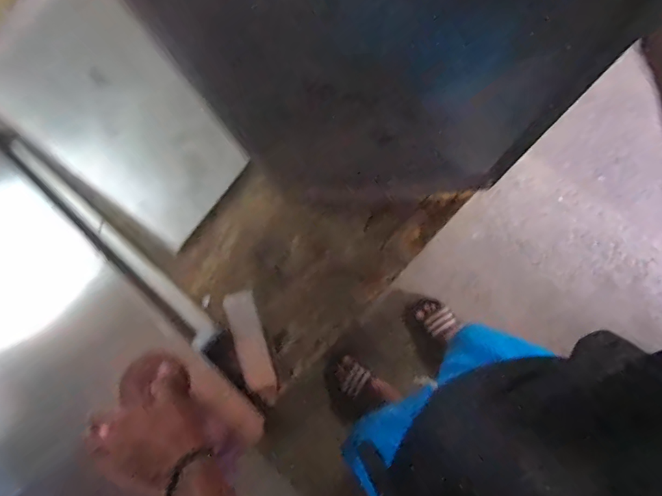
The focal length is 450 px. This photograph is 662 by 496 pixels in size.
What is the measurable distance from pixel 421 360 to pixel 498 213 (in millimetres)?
551

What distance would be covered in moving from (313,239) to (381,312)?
2.768 feet

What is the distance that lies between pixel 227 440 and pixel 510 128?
0.574 metres

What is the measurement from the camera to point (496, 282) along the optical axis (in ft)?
5.007

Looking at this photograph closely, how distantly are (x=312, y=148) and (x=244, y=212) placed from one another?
14.3 centimetres

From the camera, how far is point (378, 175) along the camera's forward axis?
68.6 centimetres

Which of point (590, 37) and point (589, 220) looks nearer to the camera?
point (590, 37)

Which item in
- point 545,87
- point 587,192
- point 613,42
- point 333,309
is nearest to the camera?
point 613,42

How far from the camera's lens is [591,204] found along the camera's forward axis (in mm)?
1575

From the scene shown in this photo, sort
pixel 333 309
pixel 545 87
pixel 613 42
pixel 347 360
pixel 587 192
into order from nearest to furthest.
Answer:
1. pixel 613 42
2. pixel 545 87
3. pixel 333 309
4. pixel 347 360
5. pixel 587 192

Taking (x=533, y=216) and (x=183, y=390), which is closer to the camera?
(x=183, y=390)

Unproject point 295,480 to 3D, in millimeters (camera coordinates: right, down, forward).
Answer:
(-104, 676, 1336)

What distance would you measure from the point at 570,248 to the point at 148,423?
4.628 ft

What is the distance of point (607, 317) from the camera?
147.3 cm

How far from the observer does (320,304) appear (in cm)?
68.3

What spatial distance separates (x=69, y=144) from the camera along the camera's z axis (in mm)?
721

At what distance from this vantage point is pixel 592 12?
484 mm

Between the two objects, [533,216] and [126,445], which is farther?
[533,216]

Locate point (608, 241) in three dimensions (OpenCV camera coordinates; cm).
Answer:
(92.0, -2.1, 149.1)

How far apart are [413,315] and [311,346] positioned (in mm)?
839

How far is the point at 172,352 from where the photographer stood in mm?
622

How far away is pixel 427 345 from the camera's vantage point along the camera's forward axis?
145.2 cm

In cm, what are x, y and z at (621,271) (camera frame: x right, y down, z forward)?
(95.2, 7.6, 148.1)
